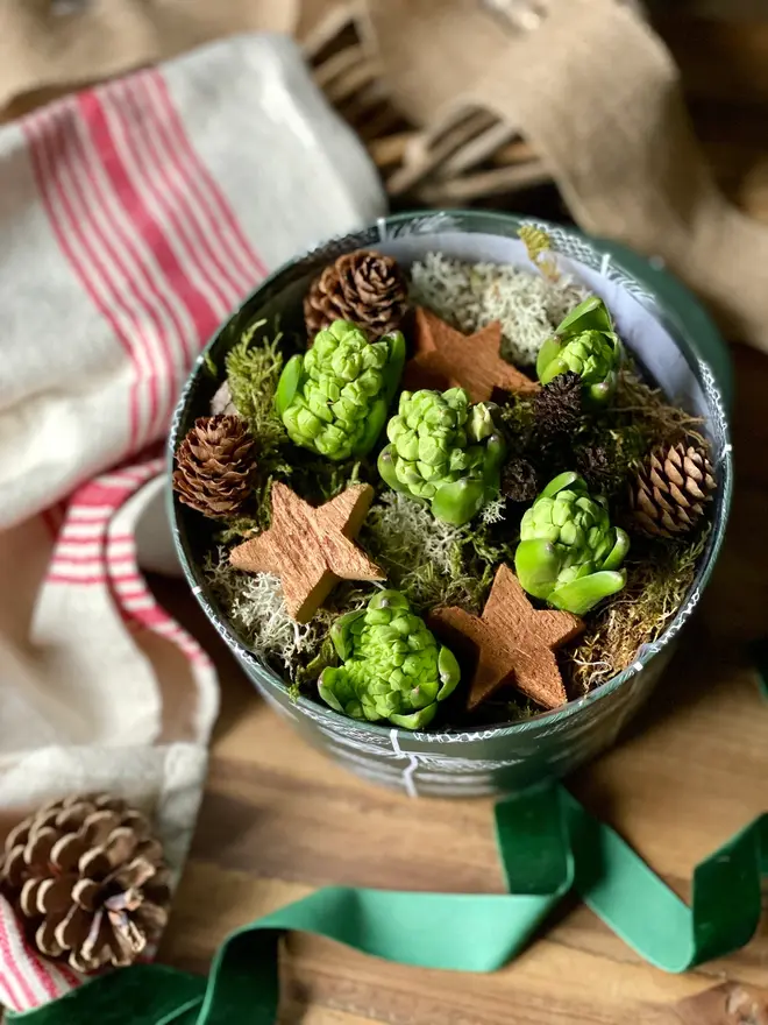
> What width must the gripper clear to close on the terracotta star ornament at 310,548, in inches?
Approx. 2.2 in.
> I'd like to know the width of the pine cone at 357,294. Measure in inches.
Approx. 1.7 in.
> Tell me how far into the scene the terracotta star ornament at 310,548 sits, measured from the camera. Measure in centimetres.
Approx. 60.8 cm.
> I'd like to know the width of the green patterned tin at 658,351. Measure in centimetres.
Approx. 22.7 cm.
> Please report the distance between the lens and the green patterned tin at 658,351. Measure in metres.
Approx. 0.654 m.
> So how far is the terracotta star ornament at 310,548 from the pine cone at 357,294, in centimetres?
Approx. 10.6 cm.
